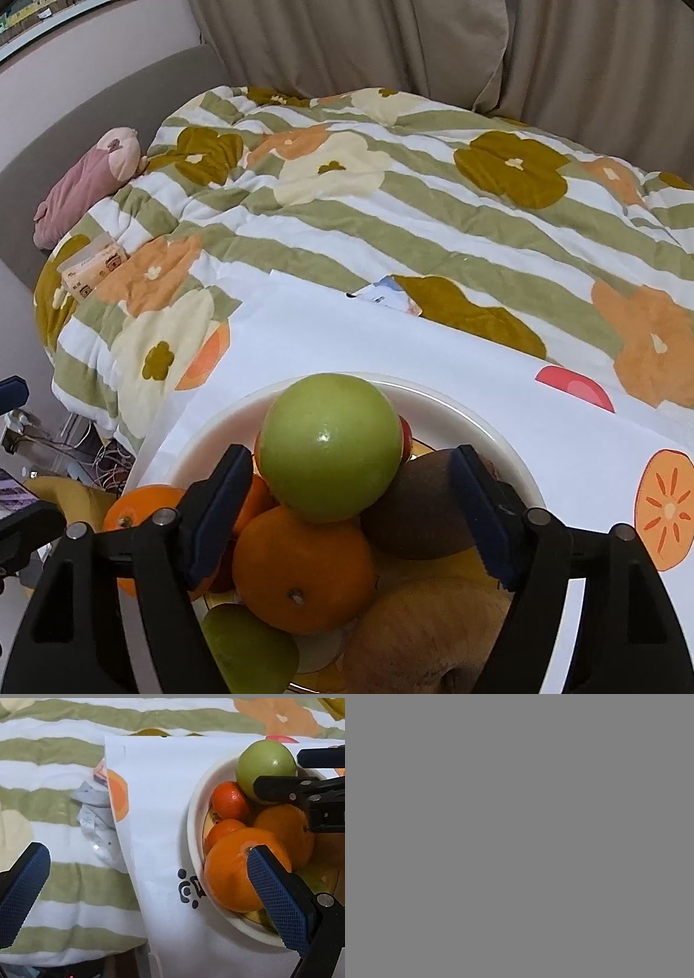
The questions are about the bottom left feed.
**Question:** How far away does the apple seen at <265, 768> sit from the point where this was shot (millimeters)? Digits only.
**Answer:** 187

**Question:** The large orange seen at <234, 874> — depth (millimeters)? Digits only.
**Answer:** 148

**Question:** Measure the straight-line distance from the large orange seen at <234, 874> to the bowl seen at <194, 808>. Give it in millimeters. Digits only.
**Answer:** 77

